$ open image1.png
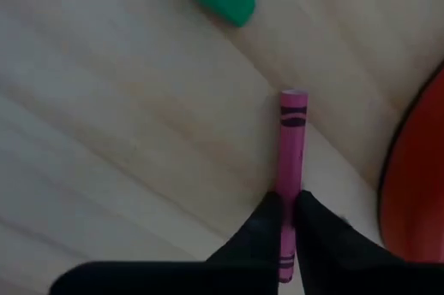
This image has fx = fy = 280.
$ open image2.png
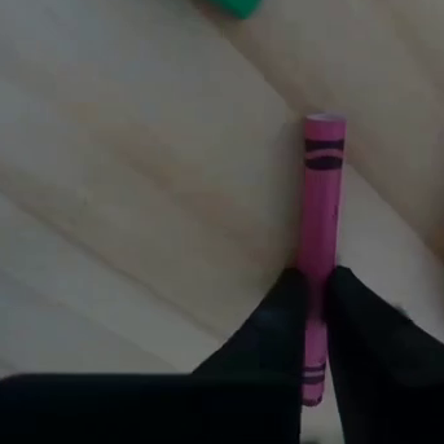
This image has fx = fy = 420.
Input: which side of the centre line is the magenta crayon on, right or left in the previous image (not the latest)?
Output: right
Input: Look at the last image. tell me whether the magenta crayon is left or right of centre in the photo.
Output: right
